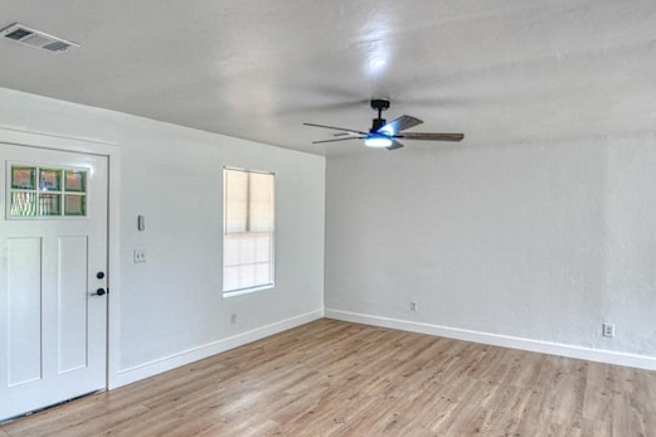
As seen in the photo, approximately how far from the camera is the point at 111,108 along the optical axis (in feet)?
12.7

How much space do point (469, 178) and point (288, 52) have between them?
381 cm

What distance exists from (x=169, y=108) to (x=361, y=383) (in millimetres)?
3076

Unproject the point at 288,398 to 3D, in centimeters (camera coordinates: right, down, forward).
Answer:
(-34, 157, 384)

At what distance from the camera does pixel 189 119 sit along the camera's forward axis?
4.22 metres

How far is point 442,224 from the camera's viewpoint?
19.1 feet

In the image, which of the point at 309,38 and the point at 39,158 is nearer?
the point at 309,38

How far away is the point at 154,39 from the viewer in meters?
2.27

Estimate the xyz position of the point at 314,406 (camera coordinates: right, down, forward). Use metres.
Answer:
(-0.12, 1.58, 3.69)

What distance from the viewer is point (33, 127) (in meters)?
3.46

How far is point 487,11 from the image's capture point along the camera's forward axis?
193 centimetres

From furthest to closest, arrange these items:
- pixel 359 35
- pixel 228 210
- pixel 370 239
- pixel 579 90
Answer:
pixel 370 239
pixel 228 210
pixel 579 90
pixel 359 35

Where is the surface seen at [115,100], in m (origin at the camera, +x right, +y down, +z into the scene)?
(-1.72, -0.96, 3.55)

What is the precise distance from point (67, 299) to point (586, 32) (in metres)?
4.12

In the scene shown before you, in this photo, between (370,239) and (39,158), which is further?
(370,239)

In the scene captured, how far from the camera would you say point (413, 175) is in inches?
237

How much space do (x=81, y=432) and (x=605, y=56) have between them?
425 cm

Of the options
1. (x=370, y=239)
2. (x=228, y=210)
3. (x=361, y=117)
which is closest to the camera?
(x=361, y=117)

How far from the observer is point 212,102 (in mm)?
3572

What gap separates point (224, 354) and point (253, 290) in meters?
0.88

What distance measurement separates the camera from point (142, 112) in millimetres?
3995

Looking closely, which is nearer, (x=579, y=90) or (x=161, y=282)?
(x=579, y=90)

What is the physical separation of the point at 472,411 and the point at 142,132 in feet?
12.8
